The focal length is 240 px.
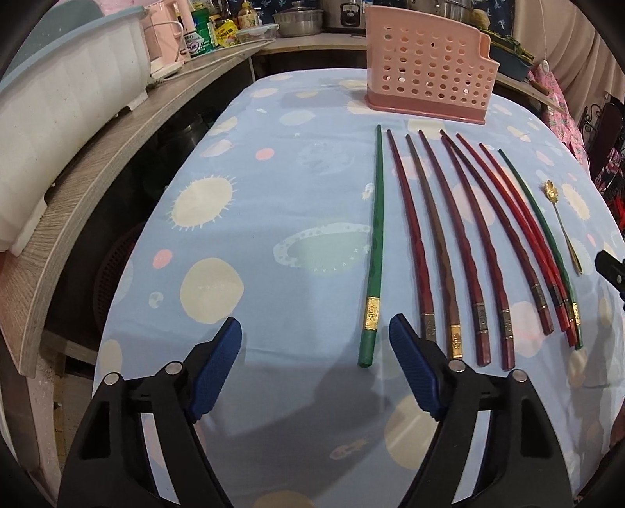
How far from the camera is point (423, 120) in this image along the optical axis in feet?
0.81

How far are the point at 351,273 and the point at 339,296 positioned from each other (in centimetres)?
1.7

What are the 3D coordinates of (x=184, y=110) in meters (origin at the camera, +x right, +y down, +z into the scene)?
(-0.308, -0.342, 0.438)

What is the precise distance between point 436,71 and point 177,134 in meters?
0.51

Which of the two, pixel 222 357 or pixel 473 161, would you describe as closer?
pixel 222 357

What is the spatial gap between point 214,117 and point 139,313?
1.934 feet

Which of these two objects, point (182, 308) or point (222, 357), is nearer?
point (222, 357)

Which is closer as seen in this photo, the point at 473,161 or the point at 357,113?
the point at 473,161

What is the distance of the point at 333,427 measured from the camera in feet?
0.34

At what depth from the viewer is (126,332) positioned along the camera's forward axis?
0.14 metres

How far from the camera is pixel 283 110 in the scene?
28.2cm

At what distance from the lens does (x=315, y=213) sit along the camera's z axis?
7.00 inches

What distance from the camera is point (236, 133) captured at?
0.26 m

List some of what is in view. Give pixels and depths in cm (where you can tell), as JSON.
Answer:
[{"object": "blue patterned tablecloth", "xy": [274, 188], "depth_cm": 19.7}, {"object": "pink perforated utensil holder", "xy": [428, 84], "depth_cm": 22.7}, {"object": "white dish rack", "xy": [66, 90]}, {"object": "wooden counter", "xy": [90, 172]}]

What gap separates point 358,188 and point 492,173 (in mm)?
150

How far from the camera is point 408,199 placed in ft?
0.58

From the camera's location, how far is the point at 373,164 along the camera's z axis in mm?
204

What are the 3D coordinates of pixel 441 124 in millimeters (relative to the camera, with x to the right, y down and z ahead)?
(159, -160, 238)
